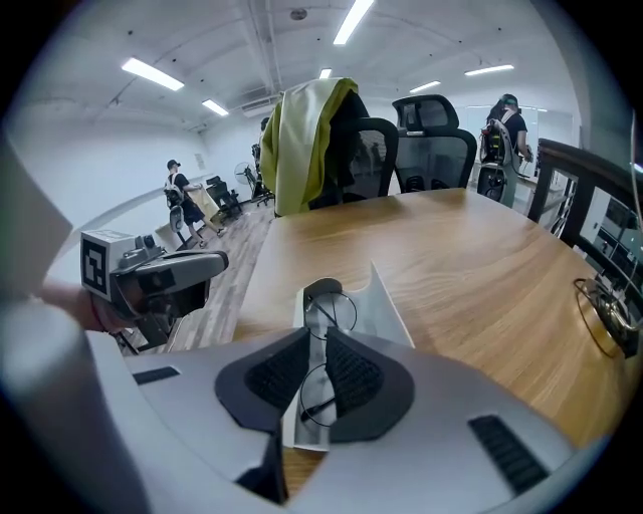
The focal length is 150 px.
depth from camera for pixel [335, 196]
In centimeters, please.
66.7 cm.
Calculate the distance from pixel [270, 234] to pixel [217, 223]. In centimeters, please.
381.4 cm.
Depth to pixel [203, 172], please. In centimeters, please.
381.1 cm.
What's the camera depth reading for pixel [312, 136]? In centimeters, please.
36.7 cm.
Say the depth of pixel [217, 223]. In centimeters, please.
329.3 cm.
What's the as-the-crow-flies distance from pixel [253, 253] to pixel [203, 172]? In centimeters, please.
432.0 cm.
